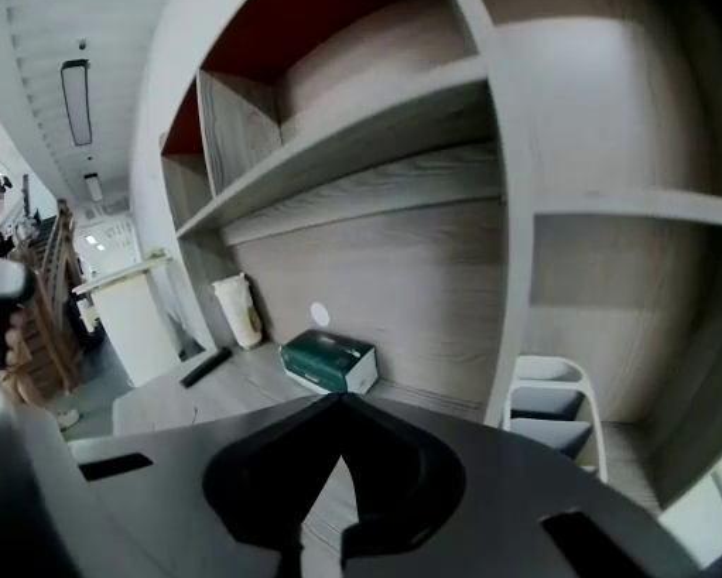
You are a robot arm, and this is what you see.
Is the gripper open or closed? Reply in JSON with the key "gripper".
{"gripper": "closed"}

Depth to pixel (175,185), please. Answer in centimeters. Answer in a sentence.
Its depth is about 39.3 centimetres.

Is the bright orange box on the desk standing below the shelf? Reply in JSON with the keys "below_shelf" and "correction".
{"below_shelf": true, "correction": "The box on the desk is dark green and white, not bright orange."}

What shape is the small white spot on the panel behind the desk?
The white spot is round.

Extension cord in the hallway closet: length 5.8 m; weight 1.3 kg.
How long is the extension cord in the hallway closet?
5.8 m

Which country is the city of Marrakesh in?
Marrakesh is in Morocco.

